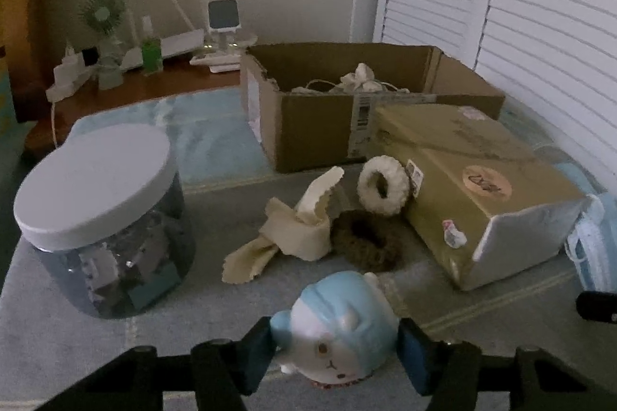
What would you say the width of the plush toy at (336,334) is? Use a full sentence. The real width of the plush toy at (336,334) is roughly 5.0 centimetres.
I need the actual distance from the cardboard box at (490,210) to the white-lidded jar at (101,212), not the on-screen one. Use a full sentence. In the real scene, the cardboard box at (490,210) and the white-lidded jar at (101,212) are separated by 18.0 centimetres, point to point.
Looking at this photo, is the plush toy at (336,334) or the cardboard box at (490,210) farther from where the picture was taken? Use a full sentence. Comparing how far the plush toy at (336,334) and the cardboard box at (490,210) are from the camera, the farther is the cardboard box.
Depth to the white-lidded jar, please. Use a full sentence. The camera is separated from the white-lidded jar by 12.8 centimetres.
